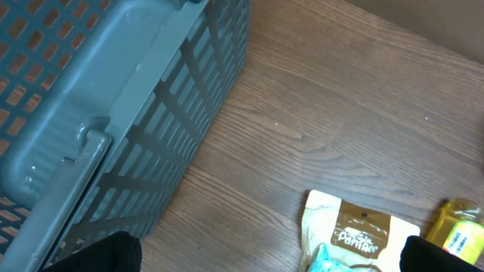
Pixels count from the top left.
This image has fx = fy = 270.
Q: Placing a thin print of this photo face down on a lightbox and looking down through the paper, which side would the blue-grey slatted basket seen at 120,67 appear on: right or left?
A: right
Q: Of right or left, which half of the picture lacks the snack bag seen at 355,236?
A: left
